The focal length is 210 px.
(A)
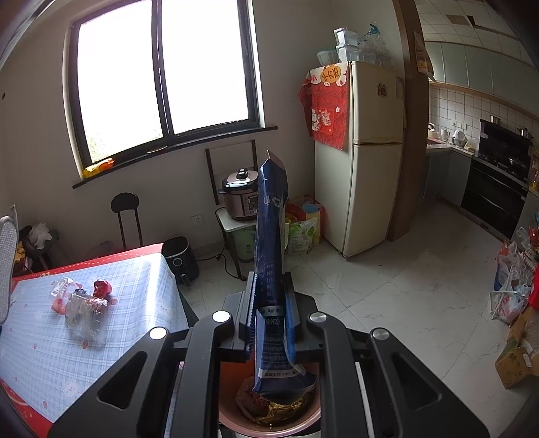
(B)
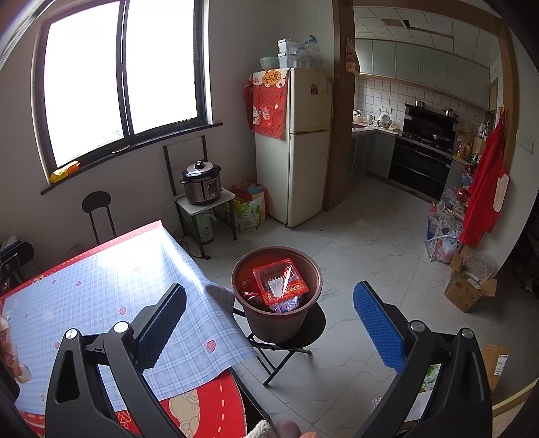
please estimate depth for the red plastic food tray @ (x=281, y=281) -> 601mm
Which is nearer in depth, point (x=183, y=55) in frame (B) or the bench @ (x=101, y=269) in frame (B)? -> the bench @ (x=101, y=269) in frame (B)
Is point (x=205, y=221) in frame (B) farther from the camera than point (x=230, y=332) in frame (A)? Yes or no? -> yes
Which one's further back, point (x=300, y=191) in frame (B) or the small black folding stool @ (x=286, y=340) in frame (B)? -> point (x=300, y=191) in frame (B)
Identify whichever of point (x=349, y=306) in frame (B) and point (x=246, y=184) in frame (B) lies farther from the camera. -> point (x=246, y=184) in frame (B)
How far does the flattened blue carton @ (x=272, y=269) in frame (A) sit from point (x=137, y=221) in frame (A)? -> 1324mm
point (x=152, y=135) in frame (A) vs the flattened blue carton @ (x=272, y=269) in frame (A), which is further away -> point (x=152, y=135) in frame (A)
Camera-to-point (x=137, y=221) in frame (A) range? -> 1139mm
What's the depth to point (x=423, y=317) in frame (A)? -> 954mm
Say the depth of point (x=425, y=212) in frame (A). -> 1967mm
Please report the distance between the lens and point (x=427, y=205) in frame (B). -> 2292mm
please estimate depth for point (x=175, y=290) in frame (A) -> 534mm
